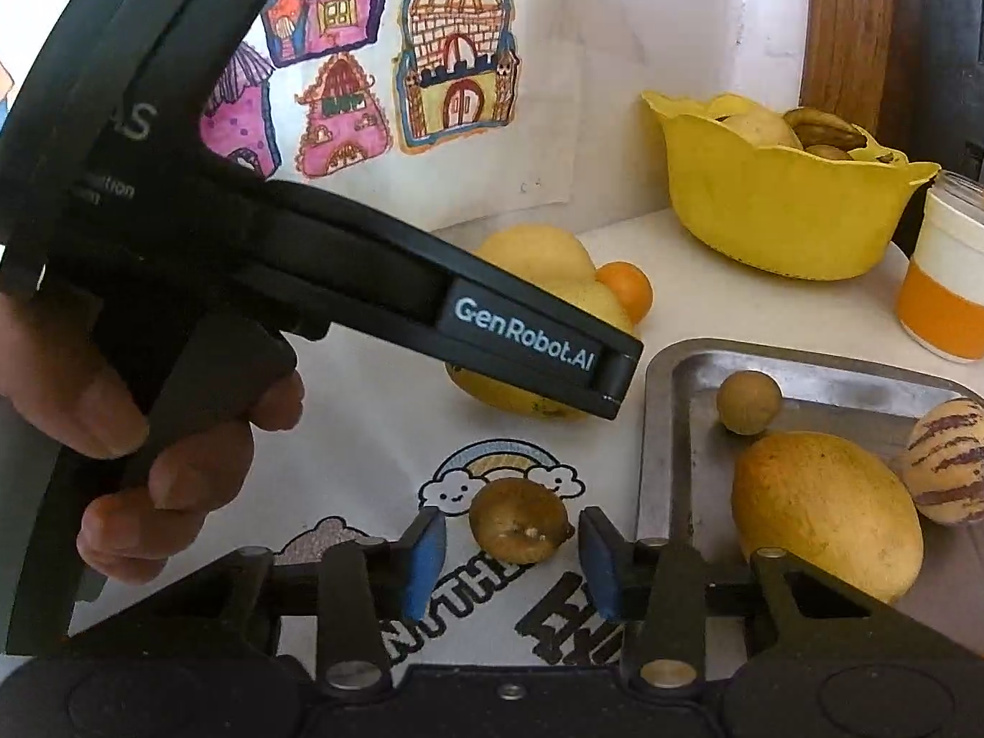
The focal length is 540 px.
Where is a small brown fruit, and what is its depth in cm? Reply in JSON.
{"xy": [519, 522], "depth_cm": 14.9}
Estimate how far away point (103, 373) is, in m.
0.071
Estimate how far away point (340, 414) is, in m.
0.214
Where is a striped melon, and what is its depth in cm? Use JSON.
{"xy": [950, 460], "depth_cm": 14.5}
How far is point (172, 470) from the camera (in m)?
0.089
